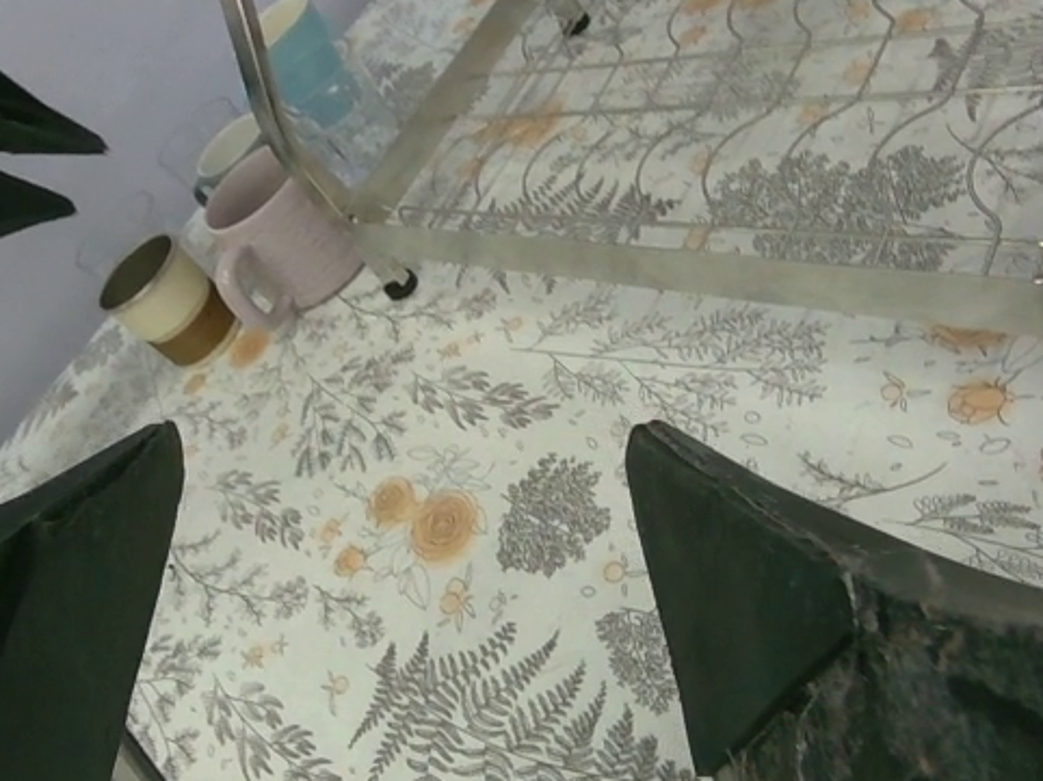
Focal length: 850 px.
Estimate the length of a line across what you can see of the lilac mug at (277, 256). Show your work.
Real size ≈ 11.5 cm
Endpoints: (215, 191), (319, 301)
Size in pixels = √((319 - 215)² + (301 - 191)²) = 151 px
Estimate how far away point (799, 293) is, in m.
0.332
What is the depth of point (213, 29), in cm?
87.5
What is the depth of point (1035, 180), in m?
0.363
